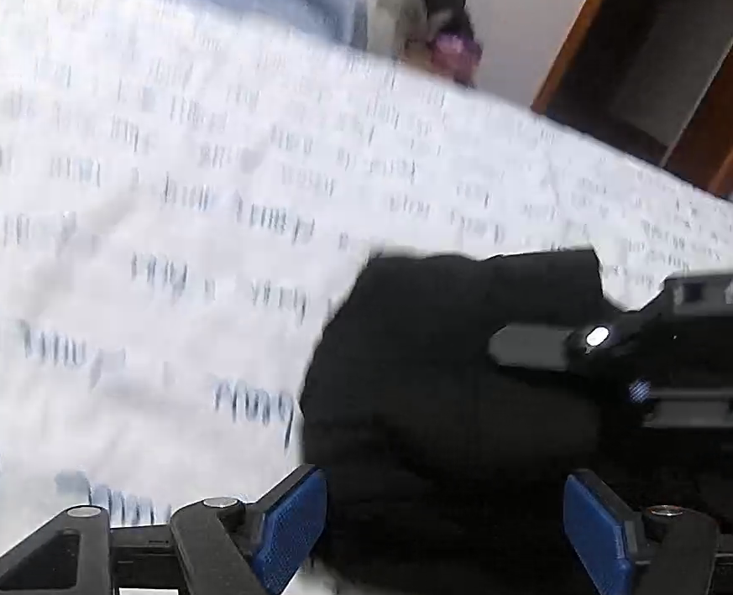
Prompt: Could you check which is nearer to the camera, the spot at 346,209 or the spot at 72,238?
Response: The spot at 72,238 is closer to the camera.

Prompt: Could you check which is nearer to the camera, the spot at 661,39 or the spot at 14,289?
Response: The spot at 14,289 is closer to the camera.

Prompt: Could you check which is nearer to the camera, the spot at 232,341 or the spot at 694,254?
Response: The spot at 232,341 is closer to the camera.

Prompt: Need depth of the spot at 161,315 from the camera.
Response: Close to 25.1 cm.

